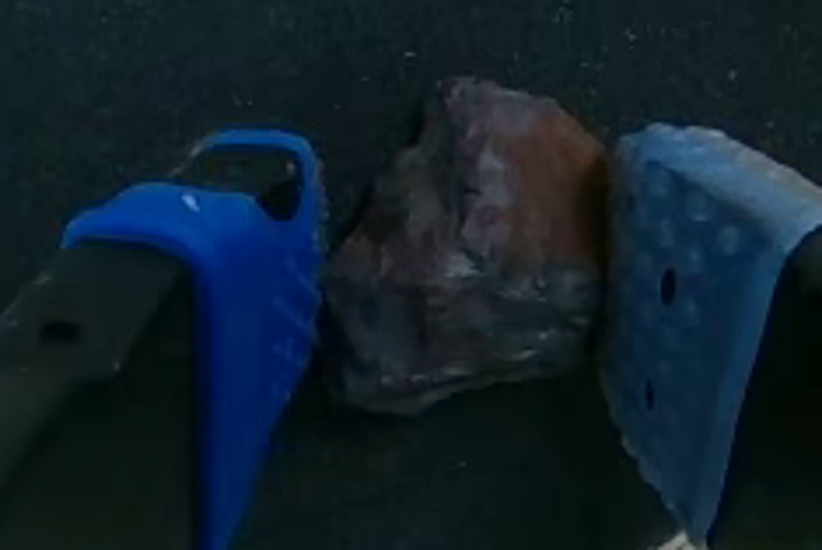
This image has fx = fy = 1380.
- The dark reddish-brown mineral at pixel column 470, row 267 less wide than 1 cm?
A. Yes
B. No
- B
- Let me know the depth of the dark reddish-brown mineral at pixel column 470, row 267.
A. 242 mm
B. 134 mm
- B
